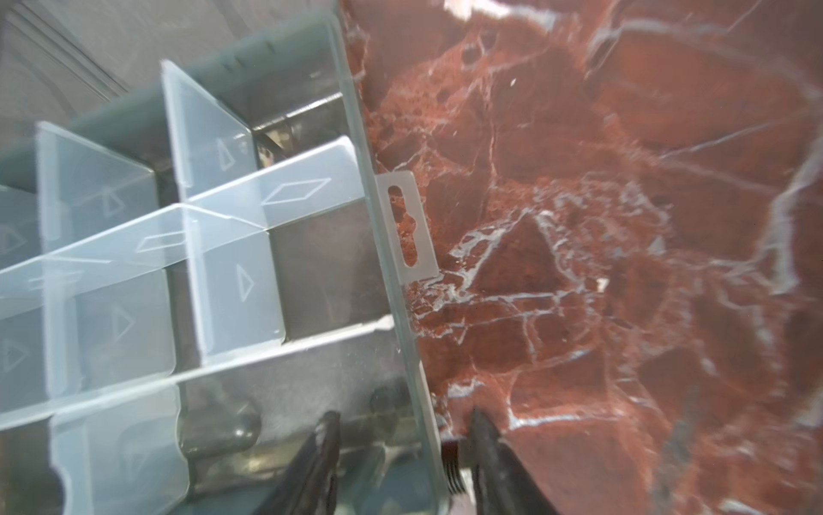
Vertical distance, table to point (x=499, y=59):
0.0 cm
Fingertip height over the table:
5.7 cm
